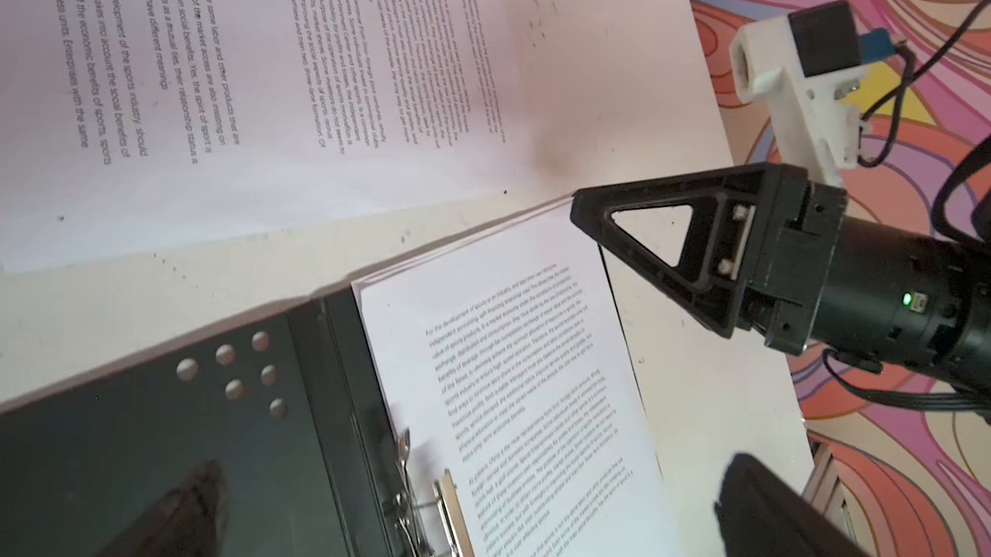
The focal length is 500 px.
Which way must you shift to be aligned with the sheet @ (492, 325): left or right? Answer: Right.
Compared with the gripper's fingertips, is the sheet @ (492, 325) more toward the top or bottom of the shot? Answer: Top.
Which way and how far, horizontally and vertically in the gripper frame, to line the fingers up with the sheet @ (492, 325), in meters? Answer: 0.017 m right and 0.119 m down.
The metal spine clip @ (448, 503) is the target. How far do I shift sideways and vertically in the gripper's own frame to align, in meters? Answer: 0.010 m left and 0.170 m down.
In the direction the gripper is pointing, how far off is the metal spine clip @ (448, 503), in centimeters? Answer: Approximately 11.4 cm.
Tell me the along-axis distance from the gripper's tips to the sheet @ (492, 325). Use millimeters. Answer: Approximately 193 mm.
